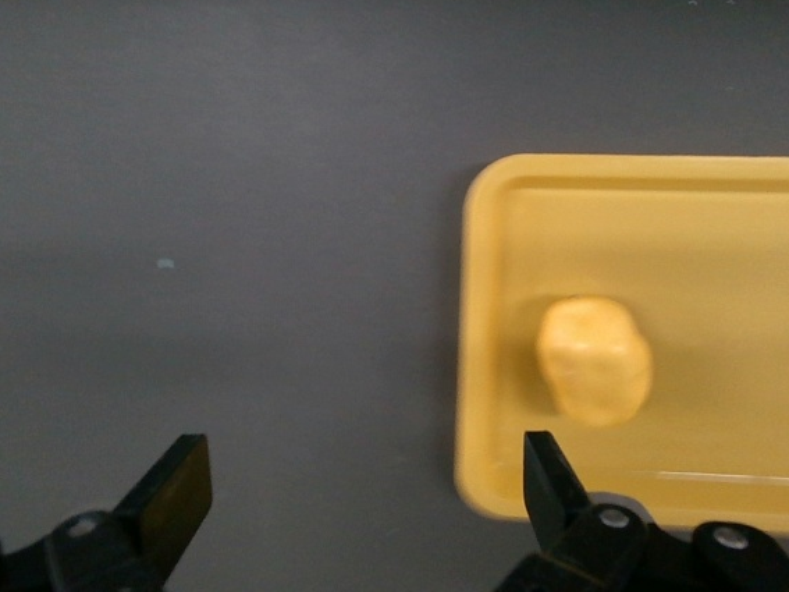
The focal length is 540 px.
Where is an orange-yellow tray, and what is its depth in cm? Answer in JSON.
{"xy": [731, 244], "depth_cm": 36.8}
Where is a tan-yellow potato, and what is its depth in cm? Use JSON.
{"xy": [593, 364], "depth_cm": 34.2}
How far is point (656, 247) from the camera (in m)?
0.37
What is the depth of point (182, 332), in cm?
41.6
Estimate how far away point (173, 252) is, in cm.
40.5
